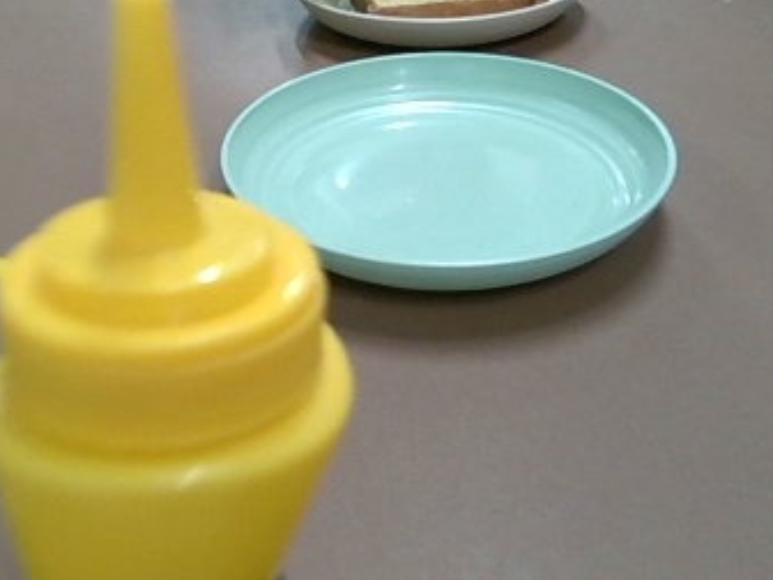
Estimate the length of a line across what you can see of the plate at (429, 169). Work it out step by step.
Actual span ≈ 18.9 cm
Edge pixels: (224, 171), (675, 171)
Span in the image = 675 − 224 = 451 px
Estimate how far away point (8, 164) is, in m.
0.474
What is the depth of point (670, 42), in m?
0.537
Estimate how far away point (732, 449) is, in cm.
27.2
